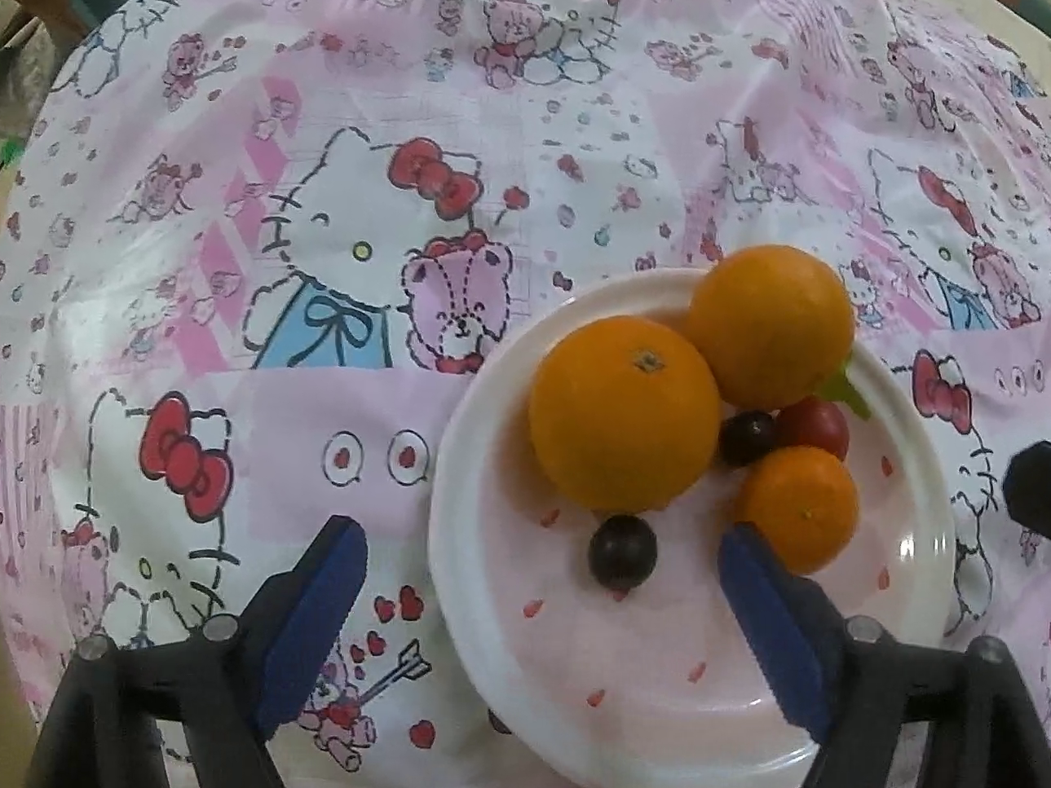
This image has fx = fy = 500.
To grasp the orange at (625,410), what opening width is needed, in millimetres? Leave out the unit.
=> 60
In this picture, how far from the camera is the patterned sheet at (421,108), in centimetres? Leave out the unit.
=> 22.9
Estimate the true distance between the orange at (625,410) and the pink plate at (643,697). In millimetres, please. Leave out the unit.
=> 96
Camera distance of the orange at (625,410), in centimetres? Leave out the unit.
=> 13.8
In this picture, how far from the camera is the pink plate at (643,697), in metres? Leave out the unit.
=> 0.141
